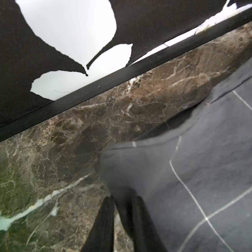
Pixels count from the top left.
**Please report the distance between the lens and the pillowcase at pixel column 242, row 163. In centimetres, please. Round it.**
~11 centimetres.

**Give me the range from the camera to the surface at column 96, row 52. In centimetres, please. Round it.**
~16 centimetres.

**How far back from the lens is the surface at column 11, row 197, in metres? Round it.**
~0.15 metres.

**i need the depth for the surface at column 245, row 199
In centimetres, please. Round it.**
~10 centimetres.

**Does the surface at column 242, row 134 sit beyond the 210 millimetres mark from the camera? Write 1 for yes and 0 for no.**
0

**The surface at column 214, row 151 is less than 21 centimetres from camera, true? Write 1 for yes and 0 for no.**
1

